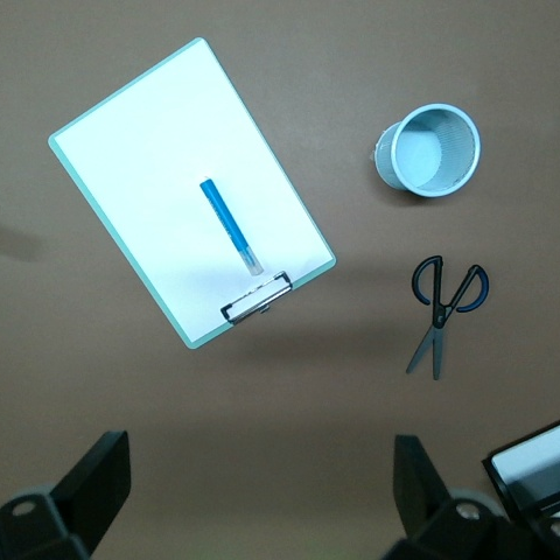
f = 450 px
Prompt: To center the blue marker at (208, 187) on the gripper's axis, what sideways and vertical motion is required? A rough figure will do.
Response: Left 9 centimetres, then up 13 centimetres

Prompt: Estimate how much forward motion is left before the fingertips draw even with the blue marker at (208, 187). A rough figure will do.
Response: ~39 centimetres

